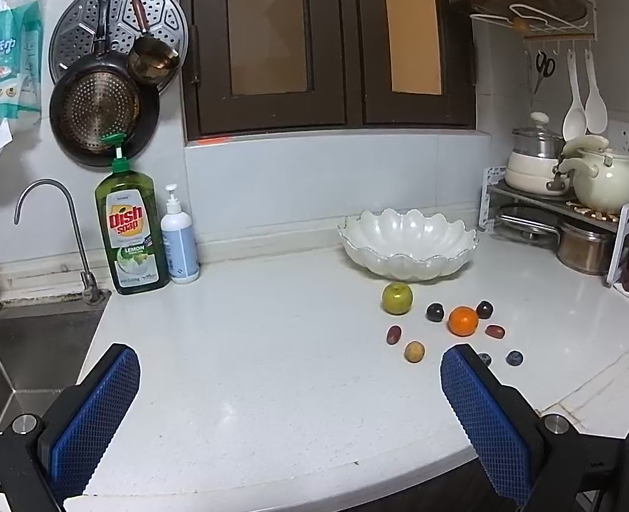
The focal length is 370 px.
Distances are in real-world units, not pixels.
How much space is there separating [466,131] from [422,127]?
13.3 centimetres

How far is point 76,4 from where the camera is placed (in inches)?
18.85

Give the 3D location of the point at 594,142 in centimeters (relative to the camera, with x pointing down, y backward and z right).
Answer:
(-22.6, -56.9, 58.7)

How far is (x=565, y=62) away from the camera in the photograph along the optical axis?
2.035 feet

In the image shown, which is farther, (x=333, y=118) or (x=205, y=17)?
(x=333, y=118)

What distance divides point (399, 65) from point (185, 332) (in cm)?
78.2

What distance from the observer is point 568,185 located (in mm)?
704

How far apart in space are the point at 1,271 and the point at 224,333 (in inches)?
23.80

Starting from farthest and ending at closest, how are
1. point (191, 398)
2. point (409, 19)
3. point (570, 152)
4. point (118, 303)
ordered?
point (409, 19) → point (570, 152) → point (118, 303) → point (191, 398)

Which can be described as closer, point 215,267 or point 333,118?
point 215,267

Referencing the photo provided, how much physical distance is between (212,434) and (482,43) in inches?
41.72

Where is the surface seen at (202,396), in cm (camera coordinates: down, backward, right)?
(16.8, -39.9, -13.1)

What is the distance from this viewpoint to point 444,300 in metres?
0.594

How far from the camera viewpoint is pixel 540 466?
61 millimetres

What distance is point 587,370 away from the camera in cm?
38.4

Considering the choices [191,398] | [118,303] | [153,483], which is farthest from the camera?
[118,303]

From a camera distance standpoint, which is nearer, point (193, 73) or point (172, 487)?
point (172, 487)

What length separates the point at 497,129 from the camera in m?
0.877

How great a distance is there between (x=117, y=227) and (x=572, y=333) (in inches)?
30.91

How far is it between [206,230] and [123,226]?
20.2 cm

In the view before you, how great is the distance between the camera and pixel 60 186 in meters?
0.526

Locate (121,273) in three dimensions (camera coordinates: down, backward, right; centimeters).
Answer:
(3.4, -60.6, -35.5)

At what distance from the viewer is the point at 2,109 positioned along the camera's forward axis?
449 millimetres
